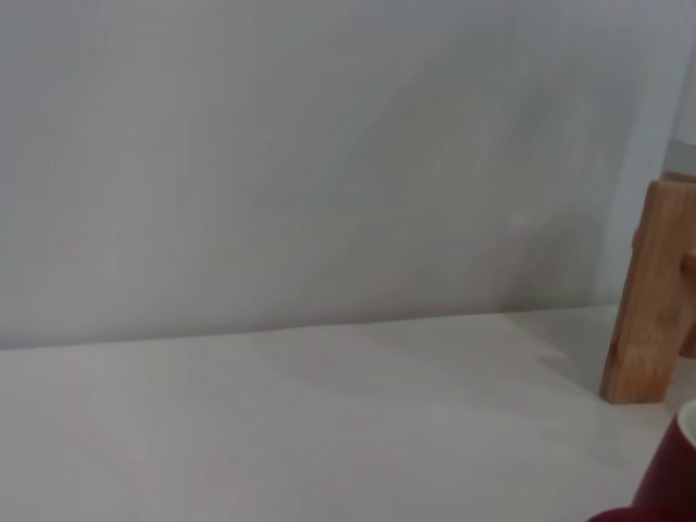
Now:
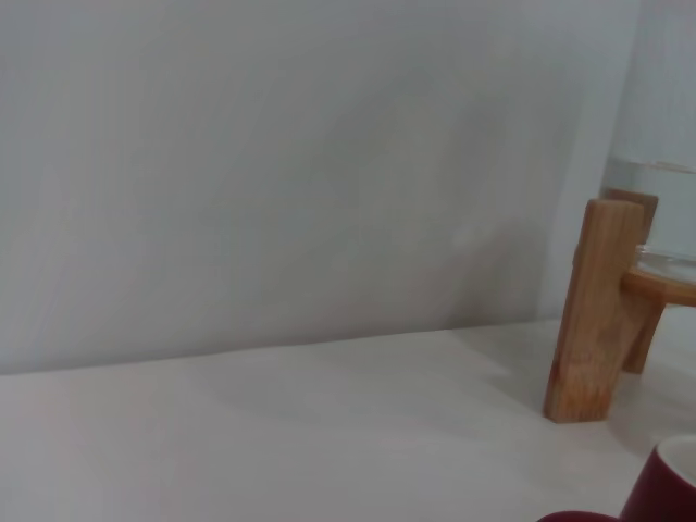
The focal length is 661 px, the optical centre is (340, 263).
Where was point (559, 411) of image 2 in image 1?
[616, 392]
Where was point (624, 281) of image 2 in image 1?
[685, 263]
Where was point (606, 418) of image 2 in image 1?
[663, 400]
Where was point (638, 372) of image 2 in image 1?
[694, 357]
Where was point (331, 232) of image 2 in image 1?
[388, 214]
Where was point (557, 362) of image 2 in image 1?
[615, 343]
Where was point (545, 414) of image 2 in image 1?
[601, 396]
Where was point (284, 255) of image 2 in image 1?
[342, 236]
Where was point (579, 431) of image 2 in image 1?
[636, 411]
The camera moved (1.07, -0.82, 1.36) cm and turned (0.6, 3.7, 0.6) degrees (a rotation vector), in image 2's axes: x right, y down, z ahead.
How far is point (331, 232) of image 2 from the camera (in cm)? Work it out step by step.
Same point in image 1: (388, 214)
Lens distortion: small
With the camera's turn undone = (388, 214) rotated by (-0.6, -3.7, -0.6) degrees = (345, 221)
Parallax in x = 345 − 331 = 14 px
Pixels from centre = 345 − 340 = 5 px
Depth = (focal length × move right − pixels from centre × move ahead) ÷ parallax = (661 × 1.07 − 5 × 1.36) ÷ 14 = (707.27 − 6.8) ÷ 14 = 700.47 ÷ 14 = 50.0 cm
